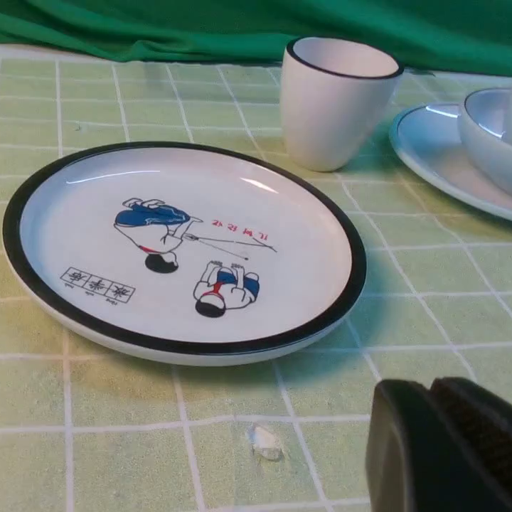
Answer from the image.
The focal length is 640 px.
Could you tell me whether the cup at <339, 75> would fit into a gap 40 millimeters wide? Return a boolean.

False

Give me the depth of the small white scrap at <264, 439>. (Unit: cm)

26.3 centimeters

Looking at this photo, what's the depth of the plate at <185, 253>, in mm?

347 millimeters

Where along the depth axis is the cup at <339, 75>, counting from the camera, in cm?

39.2 centimeters

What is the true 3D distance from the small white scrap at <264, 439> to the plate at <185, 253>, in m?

0.119 meters

